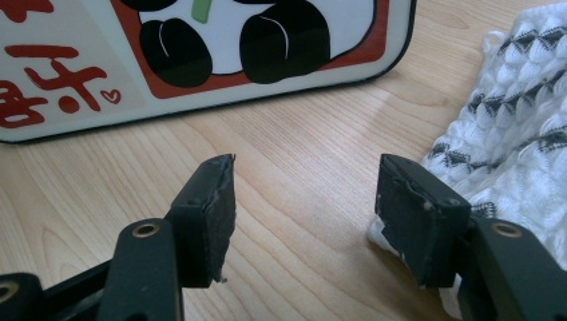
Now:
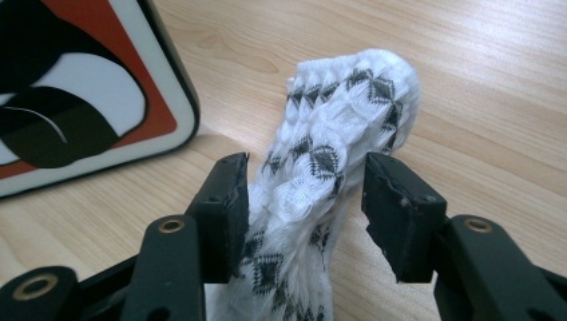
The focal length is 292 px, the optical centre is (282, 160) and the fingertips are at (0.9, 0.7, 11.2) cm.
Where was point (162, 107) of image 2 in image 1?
[381, 32]
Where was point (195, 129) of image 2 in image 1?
[397, 60]
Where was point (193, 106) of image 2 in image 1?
[407, 34]
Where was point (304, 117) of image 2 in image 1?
[537, 58]
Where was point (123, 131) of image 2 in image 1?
[336, 54]
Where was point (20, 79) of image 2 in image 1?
out of view
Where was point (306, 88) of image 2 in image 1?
[542, 31]
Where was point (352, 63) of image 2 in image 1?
out of view
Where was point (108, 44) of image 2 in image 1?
out of view
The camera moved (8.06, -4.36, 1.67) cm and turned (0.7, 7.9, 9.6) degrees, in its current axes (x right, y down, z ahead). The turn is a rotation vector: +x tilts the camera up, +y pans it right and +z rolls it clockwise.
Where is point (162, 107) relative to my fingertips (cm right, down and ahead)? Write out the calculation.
In image 1: (381, 32)
Lens distortion: small
Without the rotation = (381, 32) rotated by (-0.7, -7.9, -9.6) degrees = (316, 29)
Disparity in x = 316 - 162 = 154 px
Pixels from centre = 316 - 282 = 34 px
Depth = (focal length × move right - pixels from centre × move ahead) / disparity = (292 × 8.06 - 34 × 1.67) / 154 = (2353.52 - 56.78) / 154 = 2296.74 / 154 = 14.9 cm
Right of the camera = (x - centre x) × depth / focal length = (162 - 282) × 14.9 / 292 = -6.1 cm
Down from the camera = (y - centre y) × depth / focal length = (107 - 160) × 14.9 / 292 = -2.7 cm
Offset = (right, down, depth) - fingertips = (-6.1, -2.7, 14.9) - (0.9, 0.7, 11.2) = (-7.0, -3.4, 3.7) cm
Is that point where the fingertips would close? no
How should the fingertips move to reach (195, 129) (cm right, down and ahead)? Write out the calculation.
In image 1: (397, 60)
Lens distortion: small
Without the rotation = (397, 60) rotated by (-0.7, -7.9, -9.6) degrees = (336, 54)
Disparity in x = 336 - 195 = 141 px
Pixels from centre = 336 - 282 = 54 px
Depth = (focal length × move right - pixels from centre × move ahead) / disparity = (292 × 8.06 - 54 × 1.67) / 141 = (2353.52 - 90.18) / 141 = 2263.34 / 141 = 16.1 cm
Right of the camera = (x - centre x) × depth / focal length = (195 - 282) × 16.1 / 292 = -4.8 cm
Down from the camera = (y - centre y) × depth / focal length = (129 - 160) × 16.1 / 292 = -1.7 cm
Offset = (right, down, depth) - fingertips = (-4.8, -1.7, 16.1) - (0.9, 0.7, 11.2) = (-5.7, -2.4, 4.9) cm
Is that point where the fingertips would close? no
